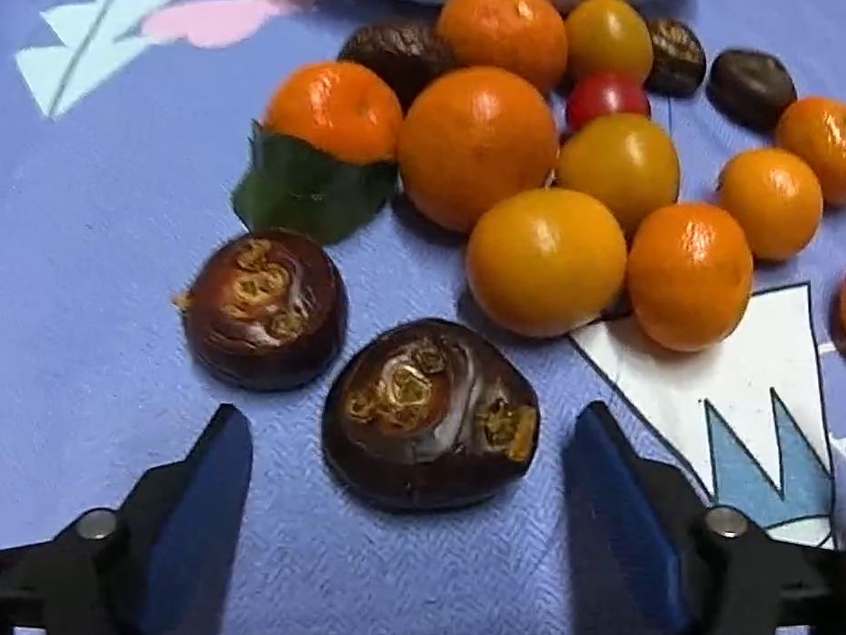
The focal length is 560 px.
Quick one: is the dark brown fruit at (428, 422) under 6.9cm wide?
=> yes
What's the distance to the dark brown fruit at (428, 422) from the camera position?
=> 10.7cm
